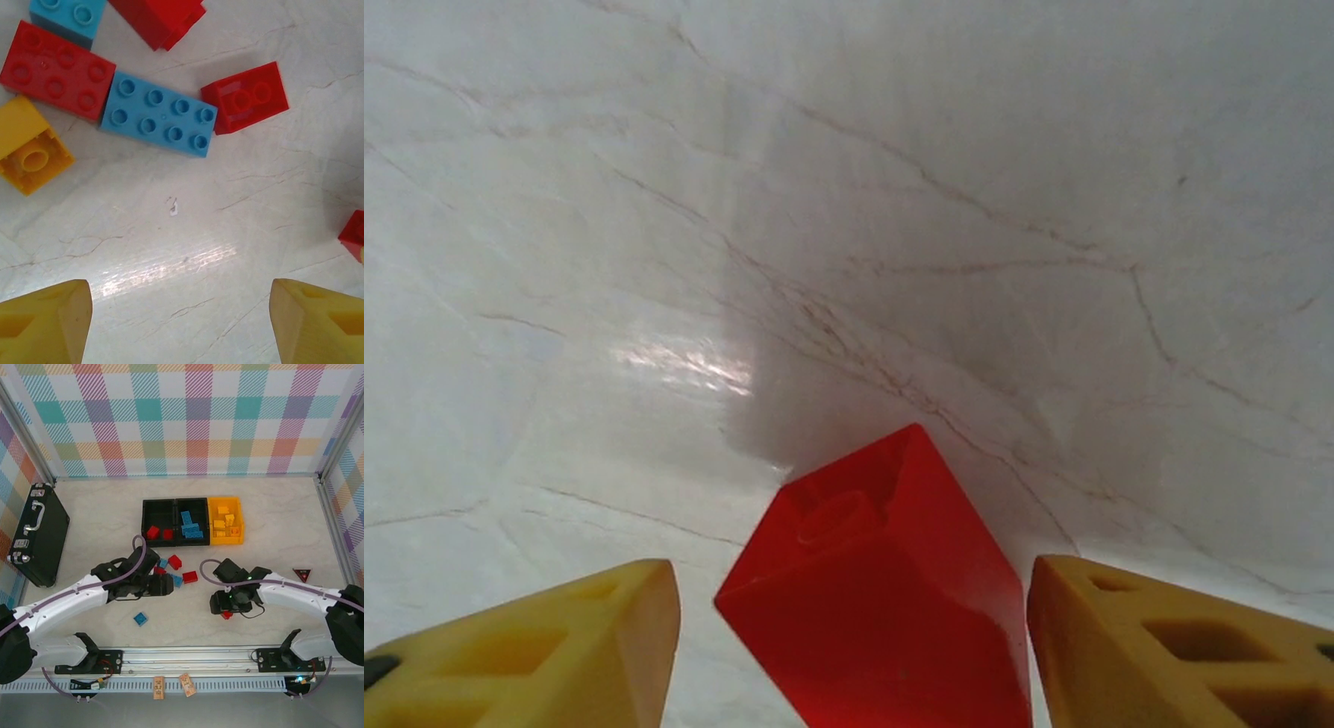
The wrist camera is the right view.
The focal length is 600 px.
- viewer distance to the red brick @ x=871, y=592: 8 cm
